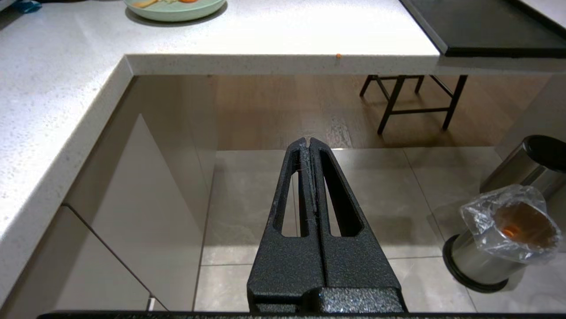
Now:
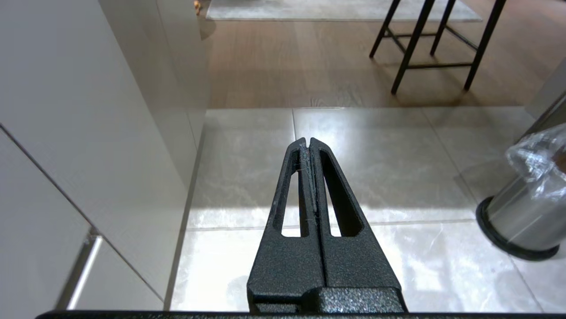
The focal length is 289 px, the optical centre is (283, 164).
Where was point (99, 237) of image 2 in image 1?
[152, 299]
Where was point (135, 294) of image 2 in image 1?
out of view
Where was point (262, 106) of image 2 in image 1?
[264, 148]
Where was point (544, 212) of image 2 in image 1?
[489, 257]
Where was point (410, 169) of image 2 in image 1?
[390, 209]
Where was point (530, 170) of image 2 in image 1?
[477, 225]
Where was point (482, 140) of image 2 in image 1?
[454, 180]
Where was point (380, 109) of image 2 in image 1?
[367, 149]
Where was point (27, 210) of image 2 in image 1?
[124, 296]
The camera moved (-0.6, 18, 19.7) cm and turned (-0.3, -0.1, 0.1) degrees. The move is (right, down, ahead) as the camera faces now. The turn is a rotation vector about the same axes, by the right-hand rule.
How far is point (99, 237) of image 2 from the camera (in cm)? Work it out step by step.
In image 1: (152, 299)
Lens distortion: small
Corrected for the turn = (152, 299) rotated by (0.3, 0.1, -0.1) degrees = (153, 297)
Parallax in y = 297 − 237 = 60 px
Pixels from centre = 297 − 164 = 133 px
Depth = (focal length × move down − pixels from centre × move ahead) / parallax = (289 × 18 − 133 × 19.7) / 60 = (5202 − 2620.1) / 60 = 2581.9 / 60 = 43.0 cm
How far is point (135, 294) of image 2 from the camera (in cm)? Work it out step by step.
In image 1: out of view, so can't triangulate
Depth ≈ 55.2 cm
